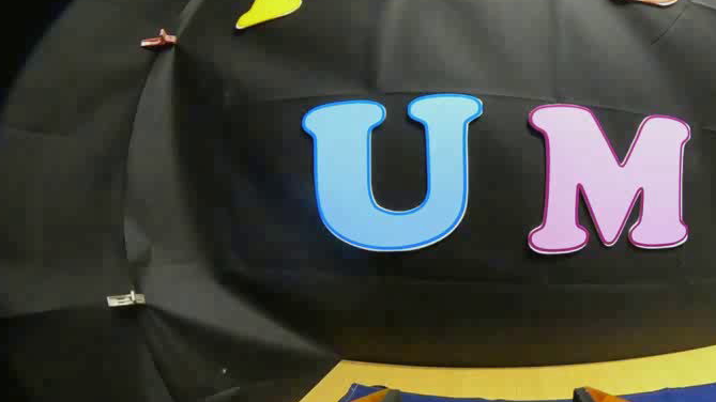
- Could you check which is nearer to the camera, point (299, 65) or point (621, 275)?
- point (621, 275)
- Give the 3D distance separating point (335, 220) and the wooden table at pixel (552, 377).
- 55.8 centimeters
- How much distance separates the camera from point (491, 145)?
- 53.5 centimeters
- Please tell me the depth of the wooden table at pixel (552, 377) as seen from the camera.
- 51.4 centimeters
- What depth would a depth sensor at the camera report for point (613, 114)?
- 46.1 centimeters
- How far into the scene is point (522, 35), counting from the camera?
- 50.6 centimeters
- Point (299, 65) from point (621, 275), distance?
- 78.1 centimeters
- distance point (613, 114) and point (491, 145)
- 23.7 centimeters
